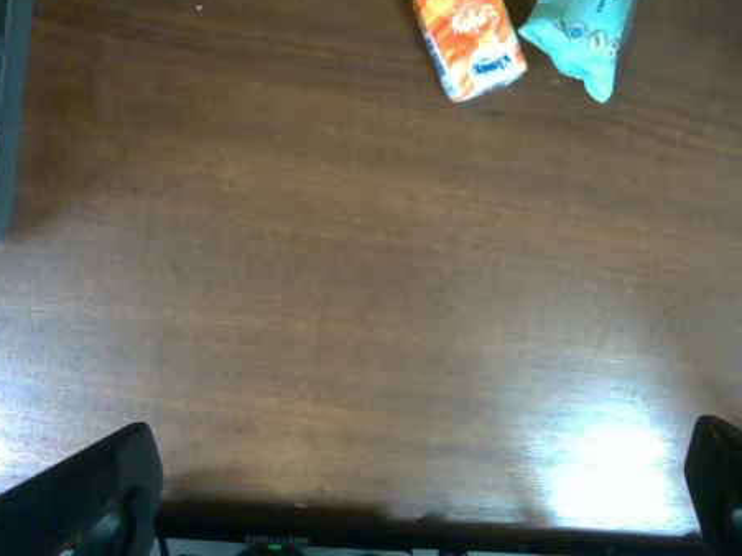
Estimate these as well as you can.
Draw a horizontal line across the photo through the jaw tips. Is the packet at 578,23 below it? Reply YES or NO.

NO.

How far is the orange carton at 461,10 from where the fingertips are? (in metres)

It measures 0.314 m.

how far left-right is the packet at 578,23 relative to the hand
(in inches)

3.8 in right, more or less.

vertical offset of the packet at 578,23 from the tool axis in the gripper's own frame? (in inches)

The gripper should go 2.3 in up.

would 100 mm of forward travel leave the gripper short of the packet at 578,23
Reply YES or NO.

YES.

